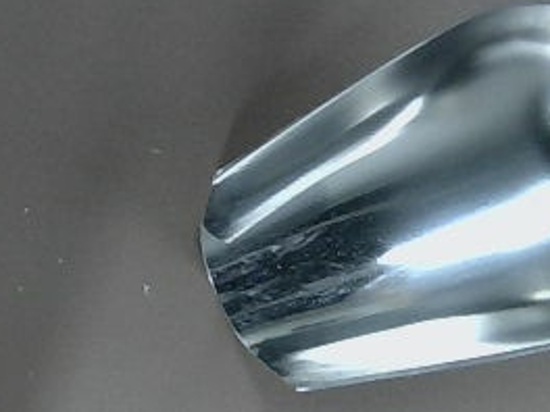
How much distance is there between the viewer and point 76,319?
0.30 meters

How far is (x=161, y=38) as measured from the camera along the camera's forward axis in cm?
29.9

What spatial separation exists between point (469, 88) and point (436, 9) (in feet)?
0.12

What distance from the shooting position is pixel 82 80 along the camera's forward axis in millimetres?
297

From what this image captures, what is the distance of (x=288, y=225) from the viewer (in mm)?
291

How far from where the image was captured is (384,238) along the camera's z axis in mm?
289

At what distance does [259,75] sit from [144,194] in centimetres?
5.1

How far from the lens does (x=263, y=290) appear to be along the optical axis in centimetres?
29.4

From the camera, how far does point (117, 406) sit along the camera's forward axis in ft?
0.98

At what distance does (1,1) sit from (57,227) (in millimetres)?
71

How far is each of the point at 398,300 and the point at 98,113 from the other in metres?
0.11

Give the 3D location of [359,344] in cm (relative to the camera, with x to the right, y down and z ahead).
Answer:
(2.5, 4.2, 29.0)

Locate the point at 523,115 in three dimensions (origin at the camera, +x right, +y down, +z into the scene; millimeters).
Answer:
(73, -27, 284)

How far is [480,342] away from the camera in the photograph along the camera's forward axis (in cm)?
28.3

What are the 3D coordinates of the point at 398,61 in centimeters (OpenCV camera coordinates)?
(3.5, -4.1, 27.4)

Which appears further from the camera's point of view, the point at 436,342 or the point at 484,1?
the point at 484,1

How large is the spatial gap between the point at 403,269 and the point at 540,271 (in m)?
0.04

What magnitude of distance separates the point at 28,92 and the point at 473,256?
0.14m

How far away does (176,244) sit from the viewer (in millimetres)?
300

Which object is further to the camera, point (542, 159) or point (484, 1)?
point (484, 1)
